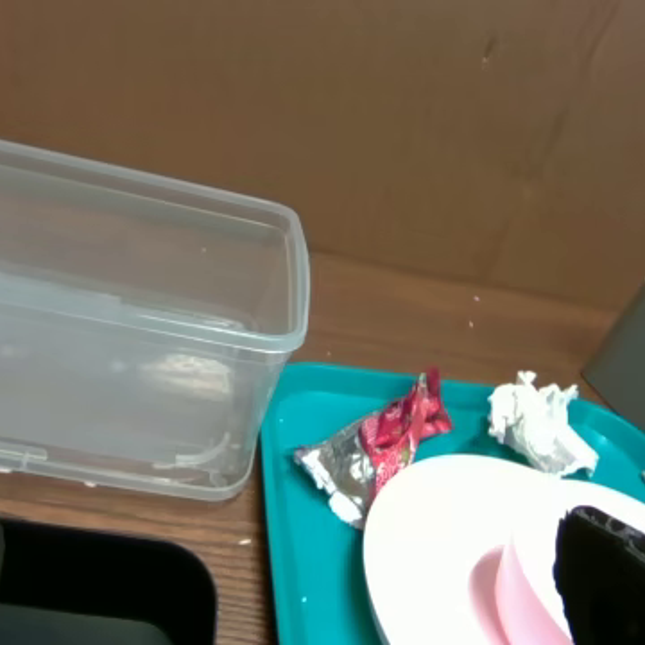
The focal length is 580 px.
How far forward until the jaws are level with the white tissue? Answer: 231 mm
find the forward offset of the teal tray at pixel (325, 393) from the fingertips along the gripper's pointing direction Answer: 275 mm
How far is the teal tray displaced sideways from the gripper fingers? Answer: right: 31 mm
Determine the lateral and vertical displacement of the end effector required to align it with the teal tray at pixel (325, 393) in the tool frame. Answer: right: 31 mm and down: 151 mm
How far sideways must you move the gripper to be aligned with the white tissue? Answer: right: 160 mm
